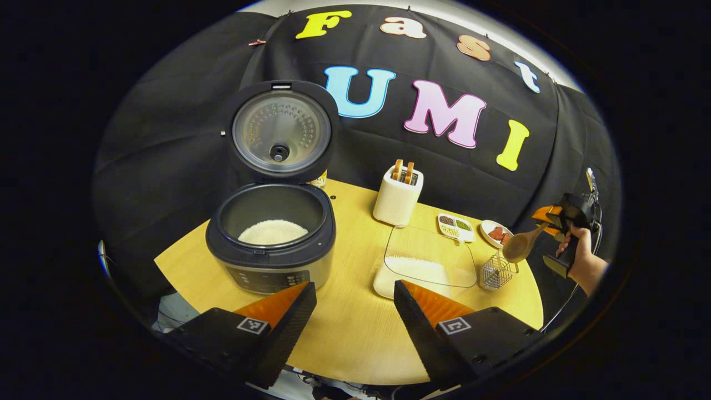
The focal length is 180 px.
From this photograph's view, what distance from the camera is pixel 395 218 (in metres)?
0.547

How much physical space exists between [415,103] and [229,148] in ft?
2.360

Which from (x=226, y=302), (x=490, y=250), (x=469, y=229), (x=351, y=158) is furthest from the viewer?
(x=351, y=158)

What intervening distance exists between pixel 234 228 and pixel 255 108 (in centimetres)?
26.7

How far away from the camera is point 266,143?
1.045 feet

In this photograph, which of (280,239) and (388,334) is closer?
(388,334)

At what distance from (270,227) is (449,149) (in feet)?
2.522

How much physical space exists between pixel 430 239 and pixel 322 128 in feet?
1.585

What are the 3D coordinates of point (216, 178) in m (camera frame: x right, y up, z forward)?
(-0.772, 0.157, 0.741)

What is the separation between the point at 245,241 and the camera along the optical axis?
0.304 m

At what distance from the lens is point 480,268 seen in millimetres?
419

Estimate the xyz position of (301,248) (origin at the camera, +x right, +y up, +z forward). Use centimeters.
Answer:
(-7.9, -7.4, 23.7)

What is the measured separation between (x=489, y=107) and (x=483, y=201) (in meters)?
0.543

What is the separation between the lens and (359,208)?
635mm

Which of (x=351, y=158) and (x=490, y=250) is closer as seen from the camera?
(x=490, y=250)

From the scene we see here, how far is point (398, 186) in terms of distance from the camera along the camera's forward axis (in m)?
0.497

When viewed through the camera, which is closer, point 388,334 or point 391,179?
point 388,334

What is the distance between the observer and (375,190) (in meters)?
0.848

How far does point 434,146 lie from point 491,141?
0.303m

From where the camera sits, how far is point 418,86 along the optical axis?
58.0 centimetres

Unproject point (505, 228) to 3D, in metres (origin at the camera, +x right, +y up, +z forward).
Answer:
(0.685, -0.133, 0.598)

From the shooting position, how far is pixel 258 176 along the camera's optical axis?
1.144 ft

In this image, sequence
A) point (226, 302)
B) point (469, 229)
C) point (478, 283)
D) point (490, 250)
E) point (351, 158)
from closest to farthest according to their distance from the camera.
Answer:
1. point (226, 302)
2. point (478, 283)
3. point (490, 250)
4. point (469, 229)
5. point (351, 158)
